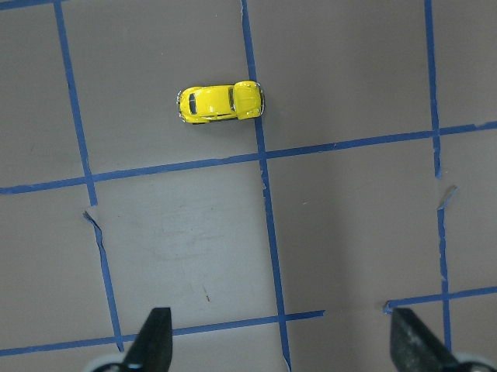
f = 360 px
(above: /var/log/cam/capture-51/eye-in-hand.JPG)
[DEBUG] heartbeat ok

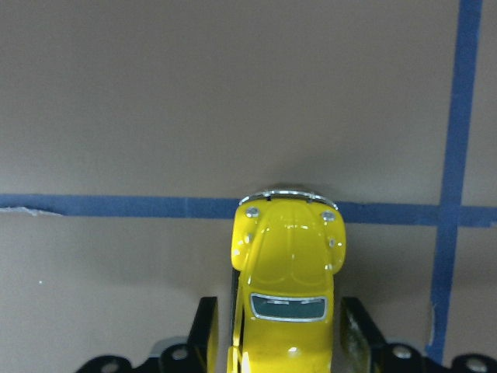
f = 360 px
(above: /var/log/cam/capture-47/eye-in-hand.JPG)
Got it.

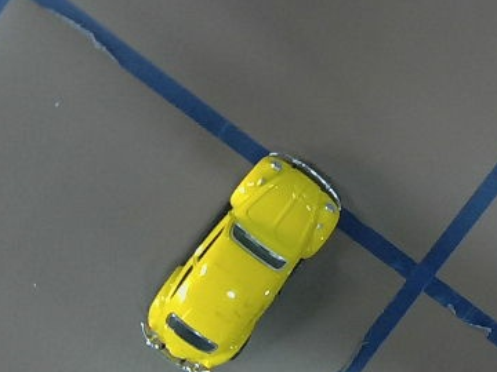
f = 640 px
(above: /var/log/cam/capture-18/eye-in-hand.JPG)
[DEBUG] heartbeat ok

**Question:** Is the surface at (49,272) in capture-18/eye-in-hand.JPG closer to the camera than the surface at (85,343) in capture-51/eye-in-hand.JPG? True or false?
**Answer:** true

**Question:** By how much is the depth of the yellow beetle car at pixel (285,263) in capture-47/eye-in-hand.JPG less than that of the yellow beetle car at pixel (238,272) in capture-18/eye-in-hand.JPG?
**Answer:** 14.1cm

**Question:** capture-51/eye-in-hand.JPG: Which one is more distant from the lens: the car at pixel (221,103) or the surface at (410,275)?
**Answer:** the surface at (410,275)

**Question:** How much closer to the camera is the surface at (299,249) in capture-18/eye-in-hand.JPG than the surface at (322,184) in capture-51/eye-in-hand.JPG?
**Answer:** 21.8cm

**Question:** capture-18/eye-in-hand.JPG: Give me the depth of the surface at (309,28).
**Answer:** 30.9cm

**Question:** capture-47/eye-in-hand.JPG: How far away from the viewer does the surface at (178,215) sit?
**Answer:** 16.8cm

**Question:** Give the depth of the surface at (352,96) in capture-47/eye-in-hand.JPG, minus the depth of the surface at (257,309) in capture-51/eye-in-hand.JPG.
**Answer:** -36.5cm

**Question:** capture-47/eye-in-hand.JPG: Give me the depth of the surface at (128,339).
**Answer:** 17.7cm

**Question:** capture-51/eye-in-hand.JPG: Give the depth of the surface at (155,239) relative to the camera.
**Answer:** 51.1cm

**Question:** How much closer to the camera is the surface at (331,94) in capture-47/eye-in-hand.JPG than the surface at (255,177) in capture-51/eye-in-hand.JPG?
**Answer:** 34.2cm

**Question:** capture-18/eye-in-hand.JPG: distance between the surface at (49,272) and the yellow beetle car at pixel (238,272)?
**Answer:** 10.3cm

